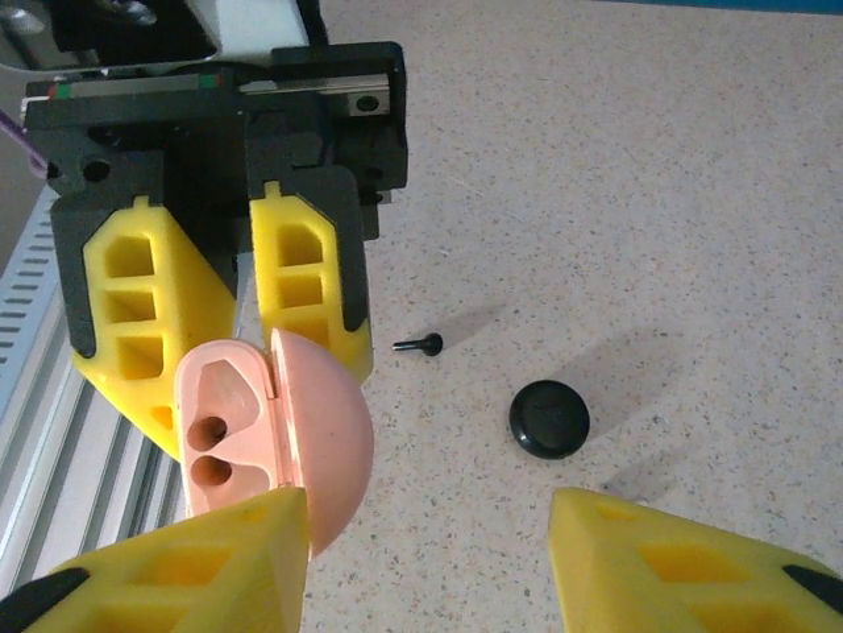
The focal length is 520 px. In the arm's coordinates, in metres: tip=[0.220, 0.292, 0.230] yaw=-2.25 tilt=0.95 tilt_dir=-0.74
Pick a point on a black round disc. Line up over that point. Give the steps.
Black round disc: at (548, 418)
Going straight down, the gripper lands at: (401, 568)
Gap right in the picture ≈ 0.087 m
Gap up in the picture ≈ 0.080 m
Picture right, in the arm's axes = (cos(yaw), sin(yaw)) = (cos(-2.25), sin(-2.25)) = (-0.628, -0.778)
Picture up, in the arm's axes = (-sin(yaw), cos(yaw)) = (0.778, -0.628)
Move = gap right * picture right + gap up * picture up = 0.087 * (-0.628, -0.778) + 0.080 * (0.778, -0.628) = (0.008, -0.118) m
Goal = tip + move = (0.220, 0.292) + (0.008, -0.118) = (0.228, 0.174) m
Distance to move = sqrt(0.008^2 + (-0.118)^2) = 0.118 m
Lined up before moving (within 0.02 m)? 0.118 >= 0.02, so no
